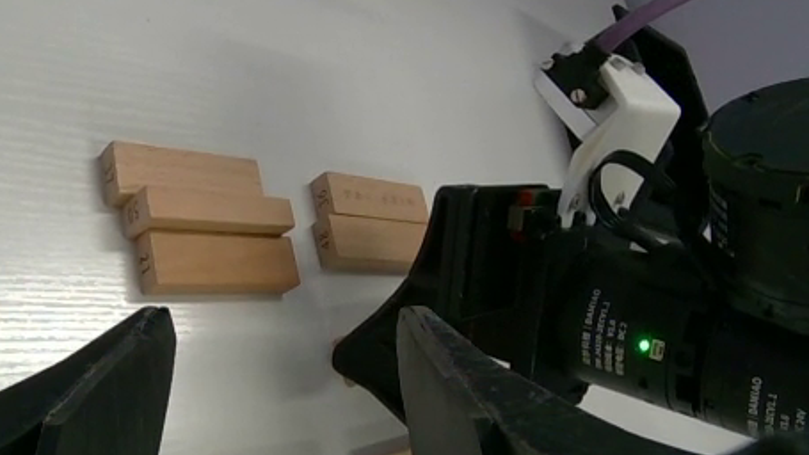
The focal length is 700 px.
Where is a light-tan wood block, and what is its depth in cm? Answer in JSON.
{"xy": [132, 166], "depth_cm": 29.4}
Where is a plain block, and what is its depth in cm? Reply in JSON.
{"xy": [159, 207], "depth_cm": 28.4}
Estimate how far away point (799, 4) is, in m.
0.704
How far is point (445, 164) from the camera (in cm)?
46.5
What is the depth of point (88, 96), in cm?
31.0
